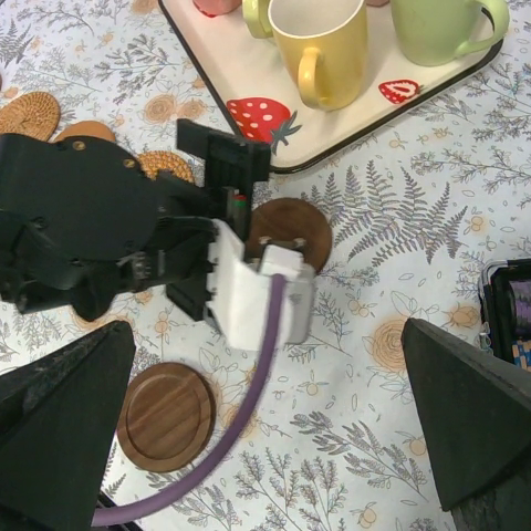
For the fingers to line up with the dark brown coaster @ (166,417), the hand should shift 8.7 centimetres left.
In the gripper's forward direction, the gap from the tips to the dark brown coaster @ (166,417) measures 8.2 centimetres.
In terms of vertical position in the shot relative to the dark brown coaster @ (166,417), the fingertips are further up.
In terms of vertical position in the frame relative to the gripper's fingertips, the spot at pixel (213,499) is further down.
